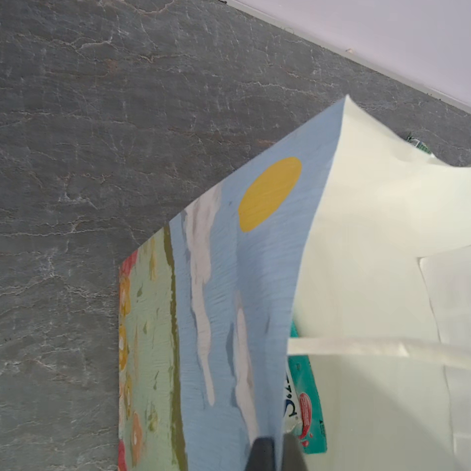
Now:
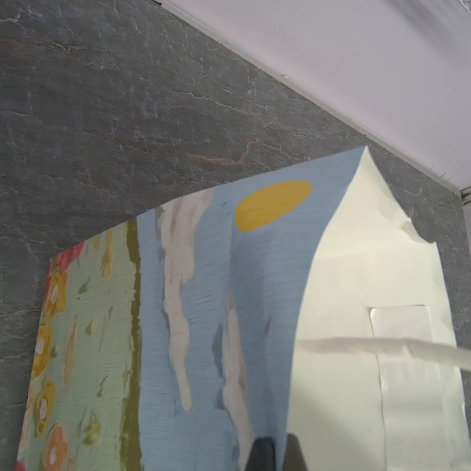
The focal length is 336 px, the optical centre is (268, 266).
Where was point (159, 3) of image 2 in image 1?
[224, 2]
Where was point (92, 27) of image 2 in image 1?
[169, 36]
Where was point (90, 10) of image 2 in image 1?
[167, 21]
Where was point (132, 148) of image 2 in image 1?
[209, 141]
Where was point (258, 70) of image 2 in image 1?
[322, 49]
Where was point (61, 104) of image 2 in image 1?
[149, 109]
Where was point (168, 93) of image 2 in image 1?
[237, 85]
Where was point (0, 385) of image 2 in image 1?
[118, 351]
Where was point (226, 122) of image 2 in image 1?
[293, 105]
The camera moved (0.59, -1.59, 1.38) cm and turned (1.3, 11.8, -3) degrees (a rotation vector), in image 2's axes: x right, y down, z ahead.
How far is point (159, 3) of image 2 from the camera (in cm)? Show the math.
Same point in image 1: (224, 2)
Lens distortion: small, but non-square pixels can throw off triangulation
Estimated depth: about 44.3 cm
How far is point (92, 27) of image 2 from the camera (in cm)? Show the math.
Same point in image 1: (169, 36)
Lens distortion: small, but non-square pixels can throw off triangulation
Estimated depth: about 38.2 cm
